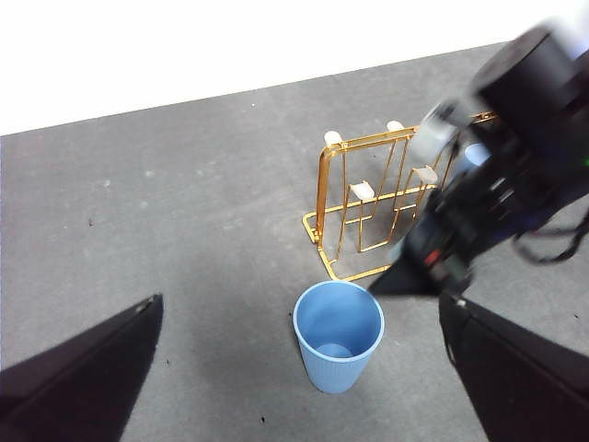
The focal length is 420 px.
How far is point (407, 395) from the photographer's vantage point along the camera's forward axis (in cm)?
44.6

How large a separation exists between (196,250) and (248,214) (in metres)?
0.096

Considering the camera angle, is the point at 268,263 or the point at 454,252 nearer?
the point at 454,252

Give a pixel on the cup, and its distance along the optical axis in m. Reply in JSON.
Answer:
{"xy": [338, 344], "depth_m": 0.474}

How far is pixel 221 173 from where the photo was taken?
0.682m

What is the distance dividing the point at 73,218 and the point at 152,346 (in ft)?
1.846

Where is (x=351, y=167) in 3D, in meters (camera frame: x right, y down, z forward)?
(0.084, -0.092, 0.705)

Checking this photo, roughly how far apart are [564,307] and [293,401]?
35.7 cm

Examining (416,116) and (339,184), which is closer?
(339,184)

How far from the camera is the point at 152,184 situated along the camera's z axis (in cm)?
66.0

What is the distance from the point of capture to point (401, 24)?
2.941 ft

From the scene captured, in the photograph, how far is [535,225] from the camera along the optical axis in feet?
1.031

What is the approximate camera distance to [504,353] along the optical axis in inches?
3.85

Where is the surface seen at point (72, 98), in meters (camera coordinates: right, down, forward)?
(-0.403, -0.216, 0.739)

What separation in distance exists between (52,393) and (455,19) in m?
1.064

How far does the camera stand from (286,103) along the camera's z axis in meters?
0.833

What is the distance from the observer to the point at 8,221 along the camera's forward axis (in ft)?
1.967

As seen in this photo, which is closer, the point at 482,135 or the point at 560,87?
the point at 560,87
